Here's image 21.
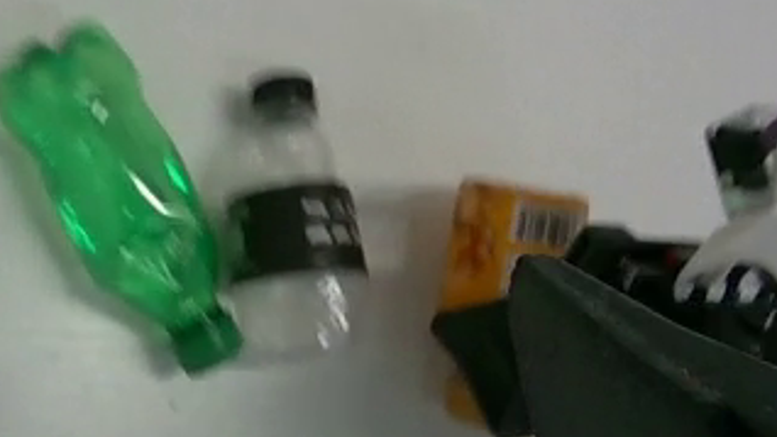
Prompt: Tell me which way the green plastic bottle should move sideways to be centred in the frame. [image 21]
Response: right

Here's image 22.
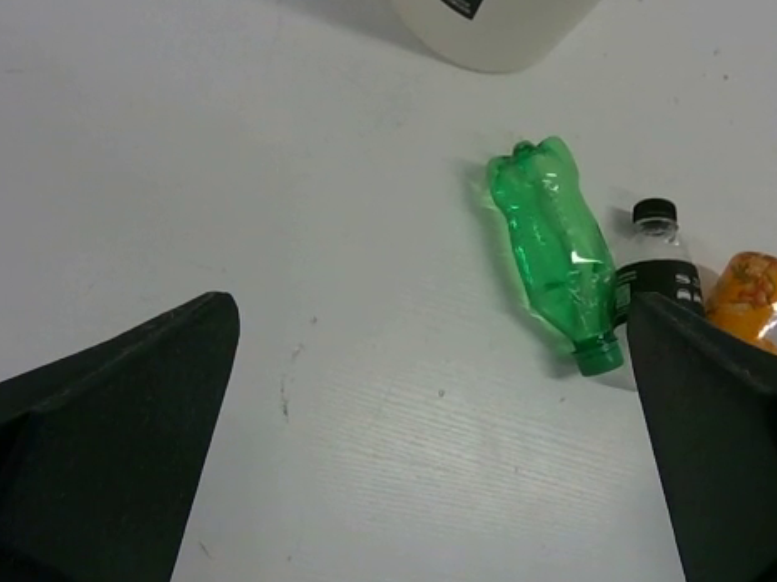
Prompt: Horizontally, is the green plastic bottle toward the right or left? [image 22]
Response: right

